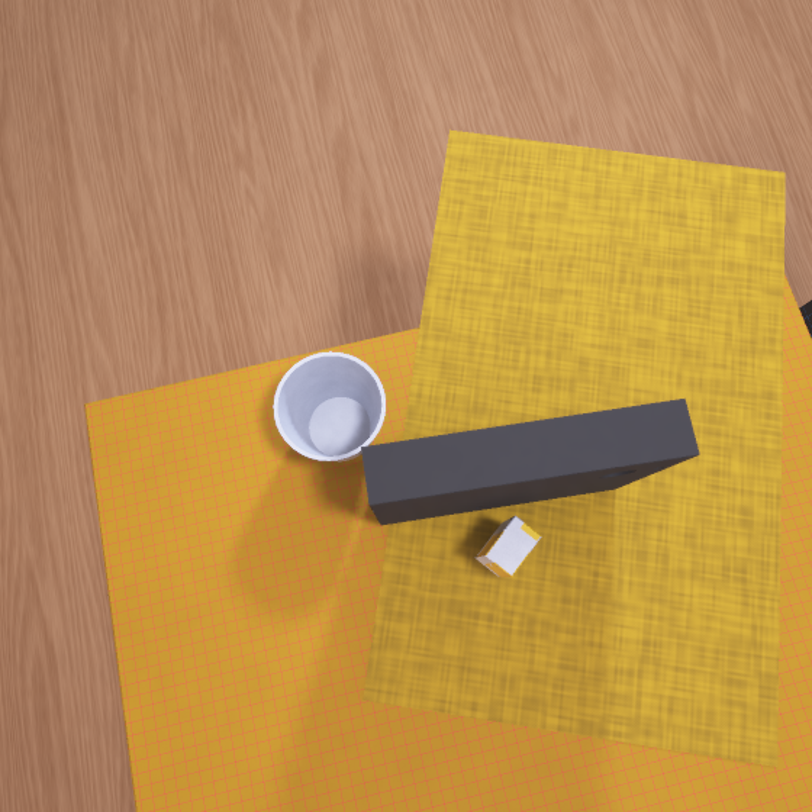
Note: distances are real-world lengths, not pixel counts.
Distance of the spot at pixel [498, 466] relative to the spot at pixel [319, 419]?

22.0 cm

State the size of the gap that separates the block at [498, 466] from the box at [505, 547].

1.3 cm

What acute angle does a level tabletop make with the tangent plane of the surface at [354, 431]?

0°

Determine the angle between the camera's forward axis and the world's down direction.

14°

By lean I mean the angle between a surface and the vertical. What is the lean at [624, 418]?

90°

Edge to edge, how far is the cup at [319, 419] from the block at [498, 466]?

1.5 cm

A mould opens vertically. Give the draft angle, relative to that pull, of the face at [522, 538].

90°

